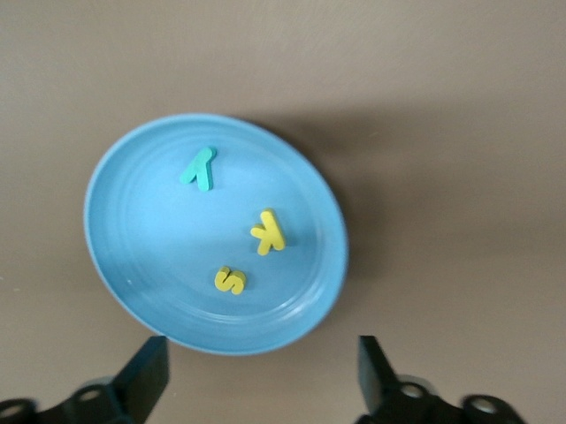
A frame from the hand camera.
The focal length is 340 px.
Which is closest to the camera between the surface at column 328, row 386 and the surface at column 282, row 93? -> the surface at column 282, row 93
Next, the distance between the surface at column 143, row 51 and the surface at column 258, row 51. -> roughly 7.9cm
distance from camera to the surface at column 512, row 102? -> roughly 21.9cm
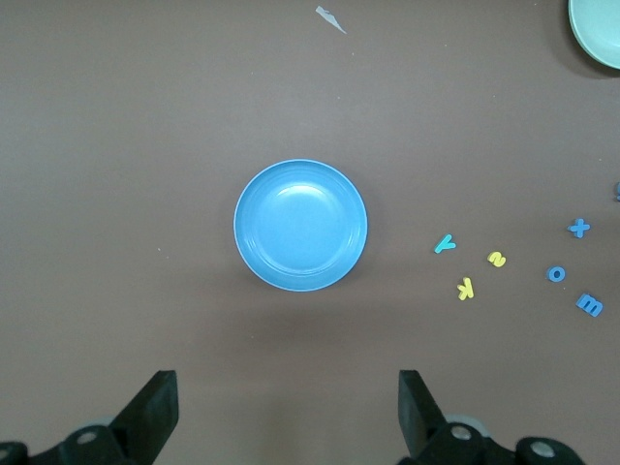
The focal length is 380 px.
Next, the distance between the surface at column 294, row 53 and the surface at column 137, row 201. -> roughly 32.5cm
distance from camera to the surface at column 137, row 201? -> roughly 57.7cm
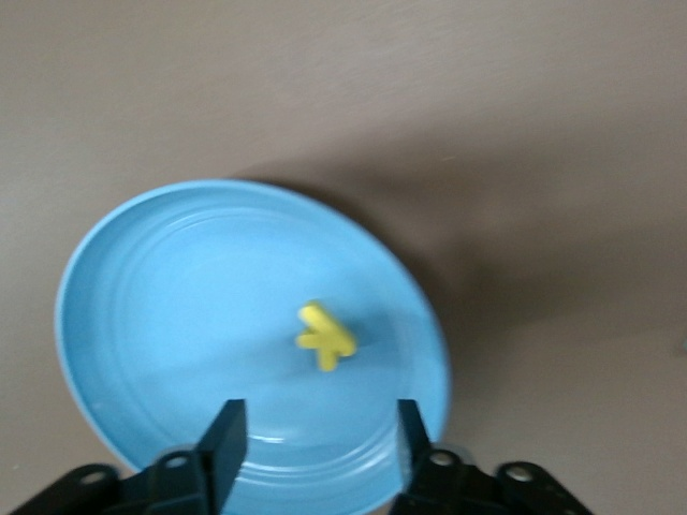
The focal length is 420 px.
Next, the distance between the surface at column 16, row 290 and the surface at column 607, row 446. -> roughly 33.5cm
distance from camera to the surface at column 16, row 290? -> roughly 23.7cm
